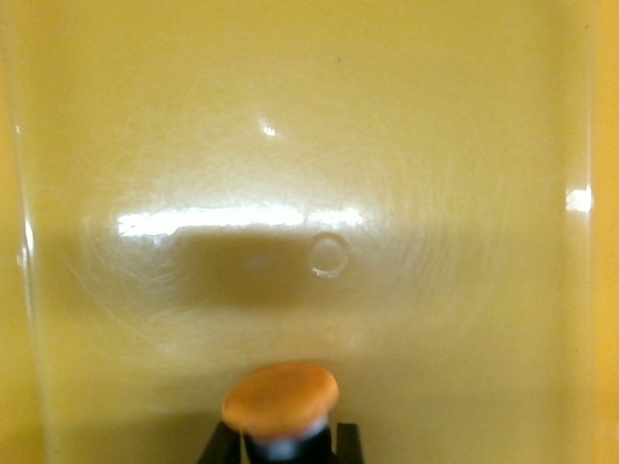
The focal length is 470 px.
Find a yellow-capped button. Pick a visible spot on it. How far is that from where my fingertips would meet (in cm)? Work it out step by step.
Where the fingertips would meet: pixel (290, 452), depth ≈ 16.4 cm
Yellow-capped button: pixel (276, 401), depth ≈ 15.4 cm
Forward = object depth - fingertip depth = 15.4 - 16.4 = -1.0 cm
Right of the fingertips ≈ -0.4 cm
Down from the fingertips ≈ -2.0 cm
Distance = sqrt(forward^2 + right^2 + down^2) = sqrt((-1.0)^2 + (-0.4)^2 + (-2.0)^2) = 2.3 cm
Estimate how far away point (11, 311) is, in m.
0.159
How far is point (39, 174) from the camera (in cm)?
16.3
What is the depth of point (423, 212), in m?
0.180
